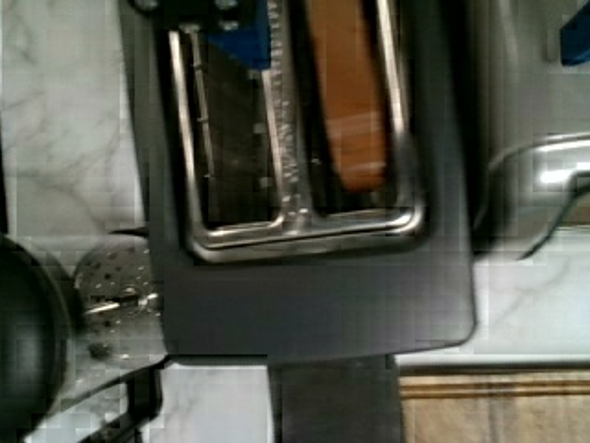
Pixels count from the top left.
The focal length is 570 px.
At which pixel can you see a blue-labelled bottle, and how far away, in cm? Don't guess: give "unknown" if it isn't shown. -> unknown
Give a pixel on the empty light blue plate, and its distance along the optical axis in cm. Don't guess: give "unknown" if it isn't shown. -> unknown
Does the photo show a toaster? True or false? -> True
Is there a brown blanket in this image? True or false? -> False
